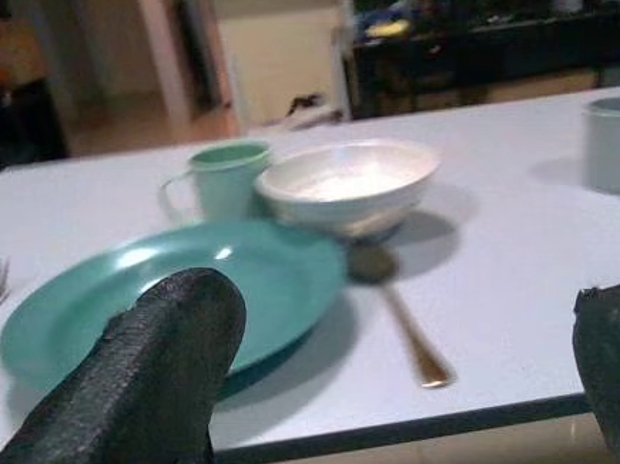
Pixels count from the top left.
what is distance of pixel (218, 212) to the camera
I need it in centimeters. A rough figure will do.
51 centimeters
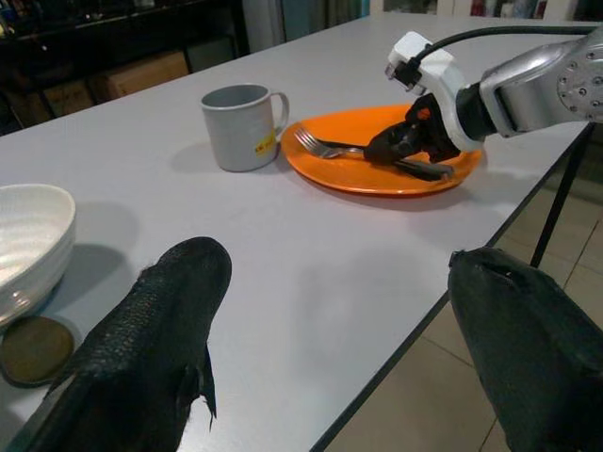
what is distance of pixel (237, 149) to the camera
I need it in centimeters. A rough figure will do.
41 centimeters
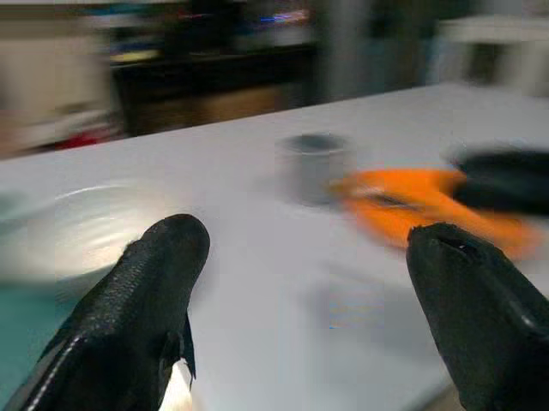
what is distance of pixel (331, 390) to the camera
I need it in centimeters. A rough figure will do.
25 centimeters
